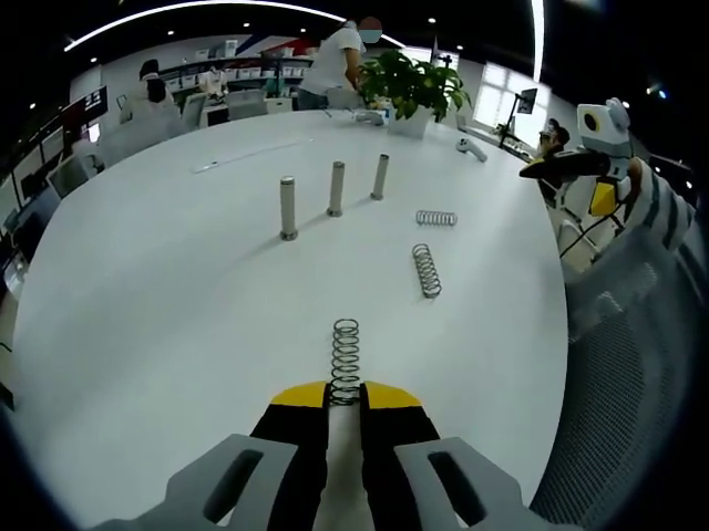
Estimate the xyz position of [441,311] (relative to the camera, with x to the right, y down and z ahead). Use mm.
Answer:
(71, 28, 170)

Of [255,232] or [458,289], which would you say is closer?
[458,289]

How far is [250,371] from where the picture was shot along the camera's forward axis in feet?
0.397

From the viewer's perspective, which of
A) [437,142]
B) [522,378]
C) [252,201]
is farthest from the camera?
[437,142]

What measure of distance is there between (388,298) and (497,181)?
547mm

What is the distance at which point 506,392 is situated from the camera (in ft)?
0.403

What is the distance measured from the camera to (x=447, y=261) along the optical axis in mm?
214

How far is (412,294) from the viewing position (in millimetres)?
179

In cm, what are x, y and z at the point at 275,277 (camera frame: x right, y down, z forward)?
(-5.7, 0.1, 17.5)

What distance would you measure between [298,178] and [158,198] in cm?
22.5

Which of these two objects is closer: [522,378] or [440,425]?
[440,425]

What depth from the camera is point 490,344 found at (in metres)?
0.151

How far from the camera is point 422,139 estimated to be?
27.45 inches

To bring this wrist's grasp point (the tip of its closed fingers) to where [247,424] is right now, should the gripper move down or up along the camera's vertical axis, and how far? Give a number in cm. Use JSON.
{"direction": "down", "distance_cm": 2.1}

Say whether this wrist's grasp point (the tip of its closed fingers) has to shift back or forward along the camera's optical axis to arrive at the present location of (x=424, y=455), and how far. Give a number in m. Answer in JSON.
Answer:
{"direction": "back", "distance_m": 0.061}

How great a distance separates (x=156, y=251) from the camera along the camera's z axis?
0.179 metres

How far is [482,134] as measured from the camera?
2598 millimetres

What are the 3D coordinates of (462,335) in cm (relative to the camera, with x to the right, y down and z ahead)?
(8.3, 4.4, 15.5)

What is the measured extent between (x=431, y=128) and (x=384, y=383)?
135.7cm

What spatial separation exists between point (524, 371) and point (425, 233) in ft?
0.562

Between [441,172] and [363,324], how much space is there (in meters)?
0.417

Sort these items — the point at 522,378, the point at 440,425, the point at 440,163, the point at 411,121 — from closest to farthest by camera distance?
the point at 440,425 < the point at 522,378 < the point at 440,163 < the point at 411,121

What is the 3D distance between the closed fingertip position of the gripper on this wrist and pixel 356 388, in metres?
0.007

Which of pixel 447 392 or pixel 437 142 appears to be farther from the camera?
pixel 437 142

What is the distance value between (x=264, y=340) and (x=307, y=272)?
66mm

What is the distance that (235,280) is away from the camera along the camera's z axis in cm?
16.8

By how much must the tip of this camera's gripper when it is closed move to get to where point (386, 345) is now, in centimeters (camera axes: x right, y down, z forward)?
(2.0, -1.3, 2.9)
